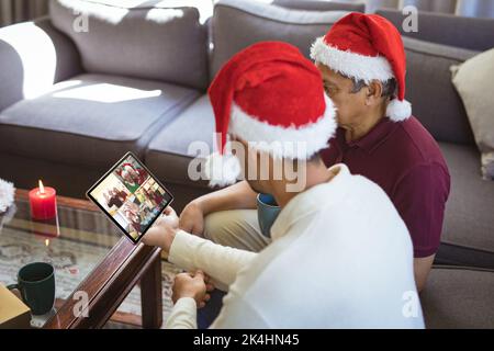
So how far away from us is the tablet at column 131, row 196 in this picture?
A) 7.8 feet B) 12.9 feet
A) 7.8 feet
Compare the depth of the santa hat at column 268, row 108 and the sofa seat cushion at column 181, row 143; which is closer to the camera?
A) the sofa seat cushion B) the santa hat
B) the santa hat
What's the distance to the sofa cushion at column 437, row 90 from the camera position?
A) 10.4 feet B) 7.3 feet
A) 10.4 feet
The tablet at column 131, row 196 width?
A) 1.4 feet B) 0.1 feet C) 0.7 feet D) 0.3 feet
C) 0.7 feet
